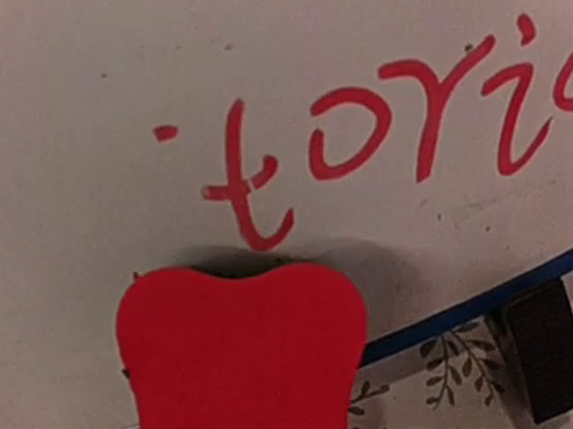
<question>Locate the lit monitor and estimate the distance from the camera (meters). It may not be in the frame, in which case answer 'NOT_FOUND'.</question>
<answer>NOT_FOUND</answer>
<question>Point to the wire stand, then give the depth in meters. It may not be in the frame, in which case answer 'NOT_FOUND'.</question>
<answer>NOT_FOUND</answer>
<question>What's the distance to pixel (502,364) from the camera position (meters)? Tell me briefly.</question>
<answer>It's 0.134 meters away.</answer>
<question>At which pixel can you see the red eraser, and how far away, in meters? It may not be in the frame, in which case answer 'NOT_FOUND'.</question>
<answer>(240,364), 0.086 meters</answer>
